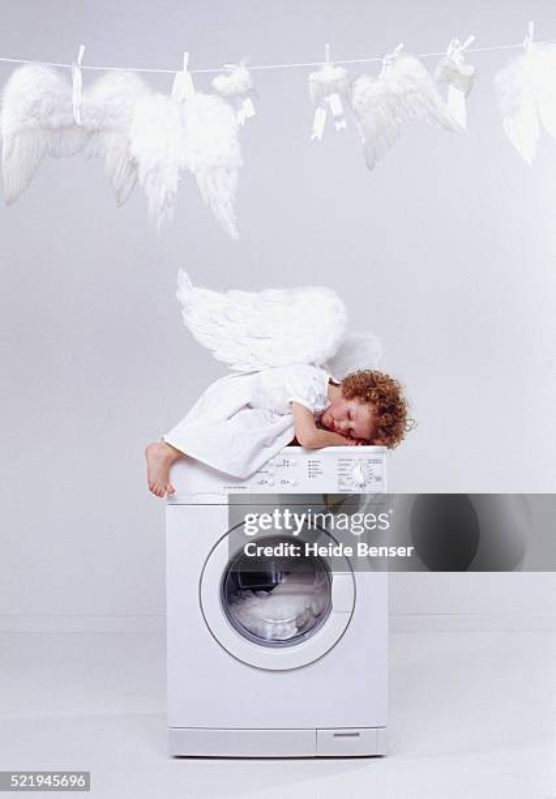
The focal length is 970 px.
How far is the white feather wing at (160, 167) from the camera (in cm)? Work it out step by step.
Edges: (154, 93), (160, 225)
Actual span ≈ 38.3 cm
Span in the image = √((160 − 154)² + (225 − 93)²) = 132 px
Depth = focal length × actual span ÷ span in the image = 970 × 38.3 ÷ 132 = 281.4 cm
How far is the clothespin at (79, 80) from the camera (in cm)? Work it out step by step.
Edges: (81, 44), (77, 125)
Actual span ≈ 23.3 cm
Span in the image = √((81 − 77)² + (125 − 44)²) = 81 px
Depth = focal length × actual span ÷ span in the image = 970 × 23.3 ÷ 81 = 279.0 cm
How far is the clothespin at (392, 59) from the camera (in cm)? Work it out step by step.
Edges: (403, 44), (380, 73)
Actual span ≈ 10.3 cm
Span in the image = √((403 − 380)² + (73 − 44)²) = 37 px
Depth = focal length × actual span ÷ span in the image = 970 × 10.3 ÷ 37 = 270.0 cm
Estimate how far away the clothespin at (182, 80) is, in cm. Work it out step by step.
Edges: (183, 53), (189, 97)
Actual span ≈ 12.7 cm
Span in the image = √((189 − 183)² + (97 − 53)²) = 44 px
Depth = focal length × actual span ÷ span in the image = 970 × 12.7 ÷ 44 = 280.0 cm
